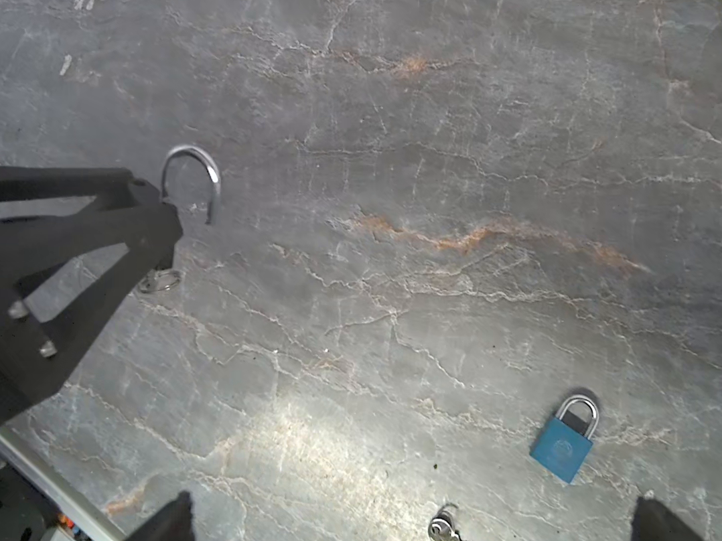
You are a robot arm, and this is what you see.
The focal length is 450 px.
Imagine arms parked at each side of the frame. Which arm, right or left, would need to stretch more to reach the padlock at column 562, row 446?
left
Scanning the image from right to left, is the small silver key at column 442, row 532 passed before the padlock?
no
